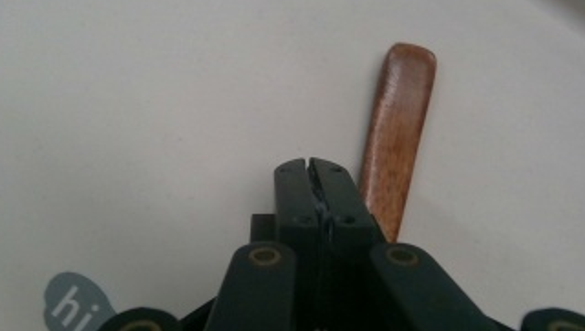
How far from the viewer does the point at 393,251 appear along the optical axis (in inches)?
2.91

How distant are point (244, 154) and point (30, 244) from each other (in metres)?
0.073

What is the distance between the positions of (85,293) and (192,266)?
0.110 ft

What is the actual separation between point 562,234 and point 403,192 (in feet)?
0.153

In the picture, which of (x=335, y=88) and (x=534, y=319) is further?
(x=335, y=88)

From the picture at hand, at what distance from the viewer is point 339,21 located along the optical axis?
0.457 ft

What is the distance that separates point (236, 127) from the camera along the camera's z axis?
129 millimetres

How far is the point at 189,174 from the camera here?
0.410ft

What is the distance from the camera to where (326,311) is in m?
0.076

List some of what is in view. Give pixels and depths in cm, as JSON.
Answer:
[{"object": "wooden spoon", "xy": [393, 123], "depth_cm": 12.5}]

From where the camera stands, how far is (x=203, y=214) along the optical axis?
121 mm

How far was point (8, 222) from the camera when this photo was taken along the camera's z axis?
122 millimetres

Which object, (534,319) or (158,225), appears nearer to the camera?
(534,319)

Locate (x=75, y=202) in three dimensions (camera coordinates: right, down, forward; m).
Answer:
(-0.069, 0.012, 0.123)

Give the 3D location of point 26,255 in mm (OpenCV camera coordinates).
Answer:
(-83, 28, 119)

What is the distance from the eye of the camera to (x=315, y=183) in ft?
0.307

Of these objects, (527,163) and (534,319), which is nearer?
(534,319)

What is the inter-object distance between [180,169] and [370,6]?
86 mm
